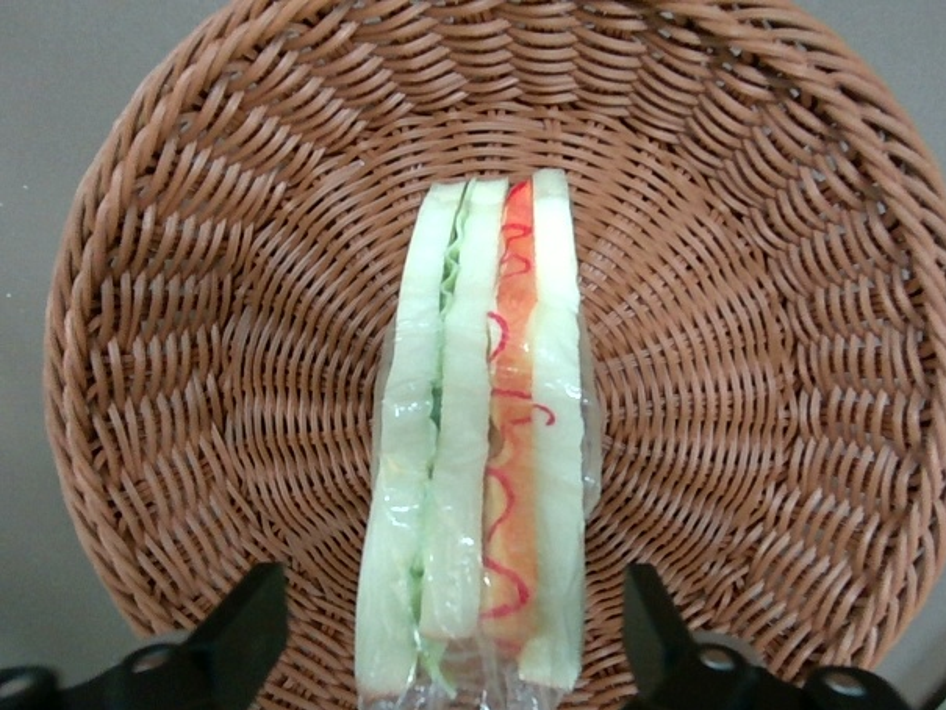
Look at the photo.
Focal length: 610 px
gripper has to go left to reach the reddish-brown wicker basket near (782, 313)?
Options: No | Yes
No

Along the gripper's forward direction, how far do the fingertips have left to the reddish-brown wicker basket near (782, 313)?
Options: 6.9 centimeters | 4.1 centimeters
6.9 centimeters

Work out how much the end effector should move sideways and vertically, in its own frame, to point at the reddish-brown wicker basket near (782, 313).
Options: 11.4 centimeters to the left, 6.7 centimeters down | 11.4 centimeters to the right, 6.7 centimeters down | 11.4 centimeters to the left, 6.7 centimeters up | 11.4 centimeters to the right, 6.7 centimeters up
11.4 centimeters to the right, 6.7 centimeters up

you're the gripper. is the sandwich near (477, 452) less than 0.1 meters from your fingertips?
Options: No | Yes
Yes

